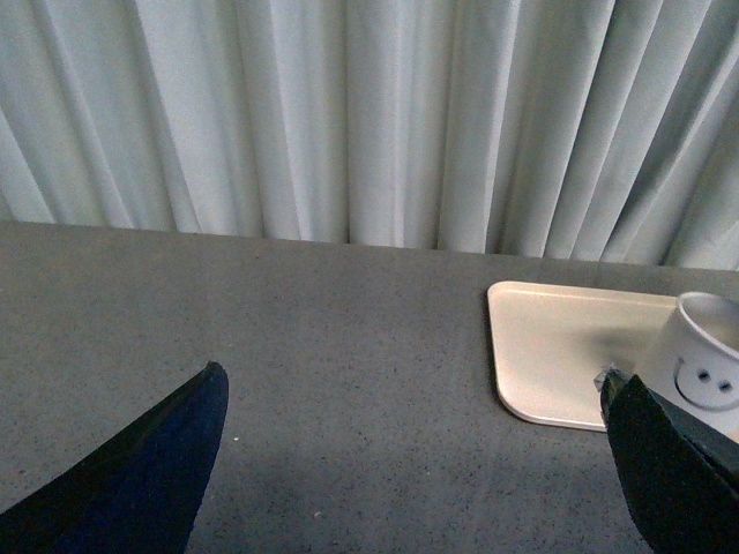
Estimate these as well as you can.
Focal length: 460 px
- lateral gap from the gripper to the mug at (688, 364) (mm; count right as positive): 255
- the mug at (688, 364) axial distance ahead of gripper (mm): 214
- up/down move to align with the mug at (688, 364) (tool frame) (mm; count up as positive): -176
